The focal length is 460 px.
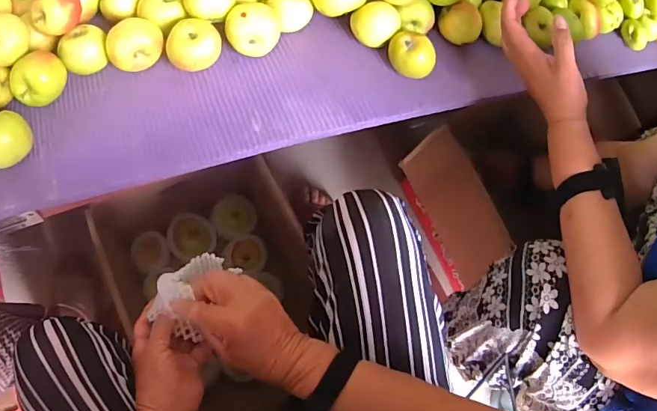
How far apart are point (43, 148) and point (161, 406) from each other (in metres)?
0.318

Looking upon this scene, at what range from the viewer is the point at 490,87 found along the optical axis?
0.588m

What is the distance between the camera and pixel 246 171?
0.804 m

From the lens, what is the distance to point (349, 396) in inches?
14.96

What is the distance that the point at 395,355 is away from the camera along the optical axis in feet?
1.399

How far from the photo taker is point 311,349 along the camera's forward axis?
1.306ft

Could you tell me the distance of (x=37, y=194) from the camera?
414mm

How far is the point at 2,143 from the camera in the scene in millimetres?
397

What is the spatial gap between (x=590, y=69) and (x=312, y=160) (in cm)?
59.2

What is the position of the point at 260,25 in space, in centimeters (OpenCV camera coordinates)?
(-6.7, -20.5, 49.2)

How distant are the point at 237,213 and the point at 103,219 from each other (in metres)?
0.265

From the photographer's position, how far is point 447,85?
56.4 centimetres

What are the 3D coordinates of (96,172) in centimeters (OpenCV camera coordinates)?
(-24.5, -3.8, 44.4)

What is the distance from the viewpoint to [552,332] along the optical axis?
444 millimetres

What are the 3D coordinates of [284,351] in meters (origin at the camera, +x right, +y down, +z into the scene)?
(-0.035, 0.128, 0.393)
